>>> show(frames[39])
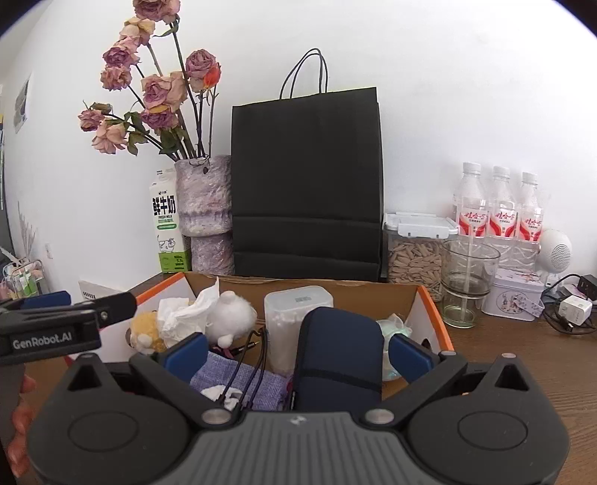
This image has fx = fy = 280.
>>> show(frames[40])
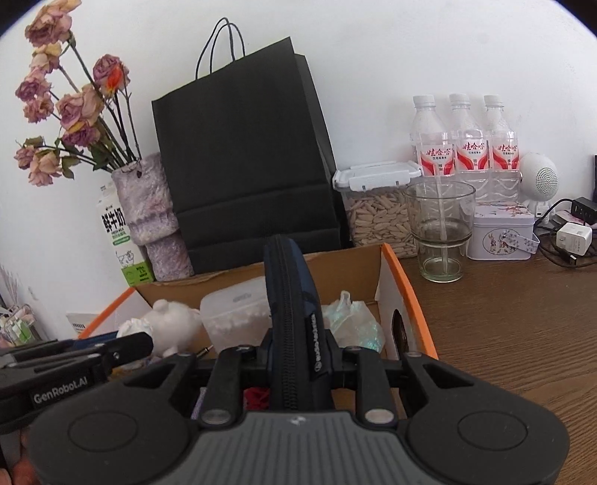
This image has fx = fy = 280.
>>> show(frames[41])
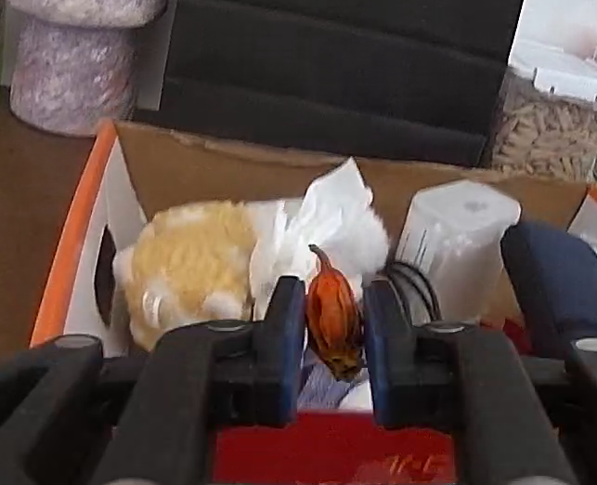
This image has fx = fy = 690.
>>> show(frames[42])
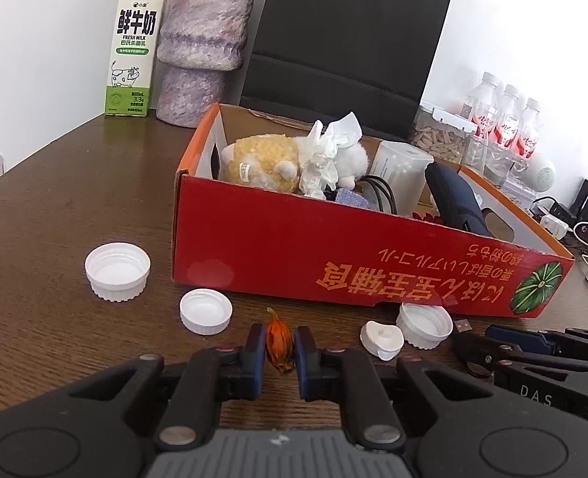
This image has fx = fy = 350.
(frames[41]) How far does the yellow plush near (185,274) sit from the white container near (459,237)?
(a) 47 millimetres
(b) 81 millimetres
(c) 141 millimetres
(c) 141 millimetres
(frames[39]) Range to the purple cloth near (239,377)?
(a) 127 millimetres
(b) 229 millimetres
(b) 229 millimetres
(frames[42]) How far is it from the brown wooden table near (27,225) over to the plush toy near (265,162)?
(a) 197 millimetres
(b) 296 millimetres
(a) 197 millimetres
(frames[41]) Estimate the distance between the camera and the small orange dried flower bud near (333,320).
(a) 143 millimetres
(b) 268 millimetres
(a) 143 millimetres
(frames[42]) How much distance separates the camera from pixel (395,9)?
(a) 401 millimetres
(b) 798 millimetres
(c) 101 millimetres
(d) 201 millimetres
(a) 401 millimetres
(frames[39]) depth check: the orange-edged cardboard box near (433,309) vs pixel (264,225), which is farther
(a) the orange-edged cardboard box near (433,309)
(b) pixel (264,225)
(b) pixel (264,225)
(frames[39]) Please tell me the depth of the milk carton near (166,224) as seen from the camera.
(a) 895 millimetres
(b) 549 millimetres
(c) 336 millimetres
(b) 549 millimetres
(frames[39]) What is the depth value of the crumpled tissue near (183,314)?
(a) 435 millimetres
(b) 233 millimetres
(b) 233 millimetres
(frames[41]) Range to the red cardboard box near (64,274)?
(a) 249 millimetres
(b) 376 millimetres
(a) 249 millimetres
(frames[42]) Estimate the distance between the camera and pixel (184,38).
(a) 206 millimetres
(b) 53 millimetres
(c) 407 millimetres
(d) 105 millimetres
(c) 407 millimetres
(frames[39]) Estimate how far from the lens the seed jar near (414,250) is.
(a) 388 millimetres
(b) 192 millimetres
(a) 388 millimetres
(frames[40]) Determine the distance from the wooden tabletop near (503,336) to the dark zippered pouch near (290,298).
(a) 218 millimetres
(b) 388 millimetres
(a) 218 millimetres
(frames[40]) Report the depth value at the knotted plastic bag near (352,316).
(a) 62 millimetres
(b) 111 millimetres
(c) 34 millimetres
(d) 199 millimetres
(d) 199 millimetres
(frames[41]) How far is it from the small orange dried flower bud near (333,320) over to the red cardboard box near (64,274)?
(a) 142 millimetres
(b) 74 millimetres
(a) 142 millimetres
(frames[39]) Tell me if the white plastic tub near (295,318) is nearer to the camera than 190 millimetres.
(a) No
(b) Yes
(a) No
